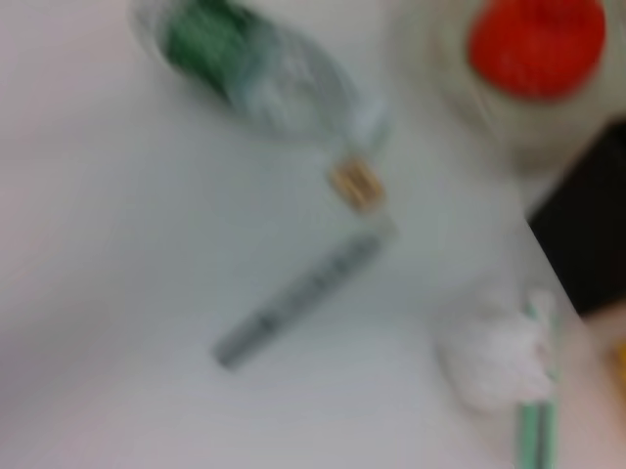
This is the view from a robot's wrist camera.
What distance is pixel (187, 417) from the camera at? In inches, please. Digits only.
12.7
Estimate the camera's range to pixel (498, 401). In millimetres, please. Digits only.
310
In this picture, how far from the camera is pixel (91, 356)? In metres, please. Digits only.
0.339
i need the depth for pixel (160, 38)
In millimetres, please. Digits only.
393
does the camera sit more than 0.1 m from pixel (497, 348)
yes
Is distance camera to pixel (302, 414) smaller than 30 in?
yes
